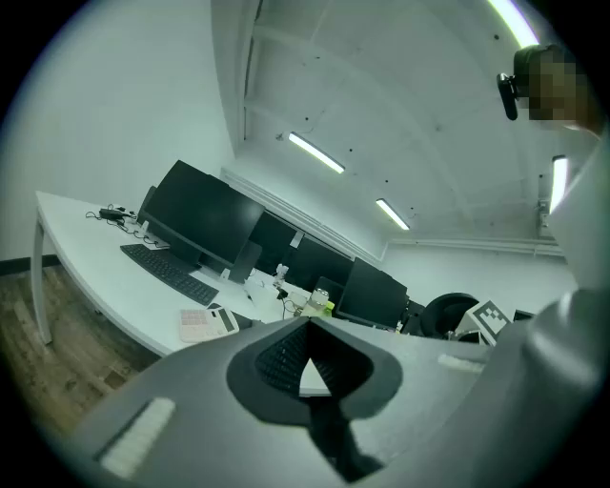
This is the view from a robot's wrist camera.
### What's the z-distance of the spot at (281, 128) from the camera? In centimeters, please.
259.5 centimeters

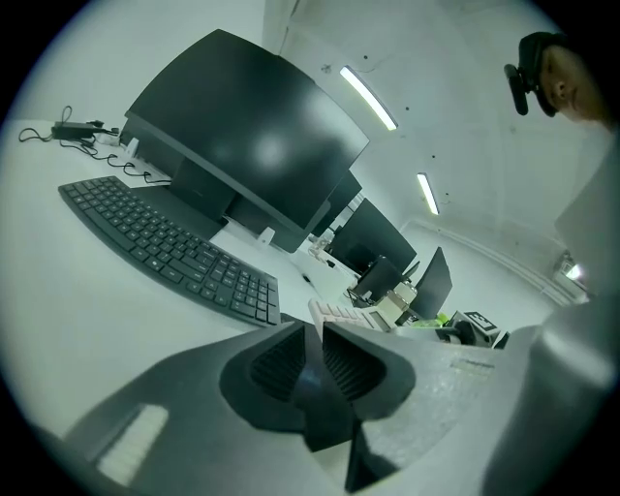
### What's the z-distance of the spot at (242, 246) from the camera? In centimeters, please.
36.3 centimeters

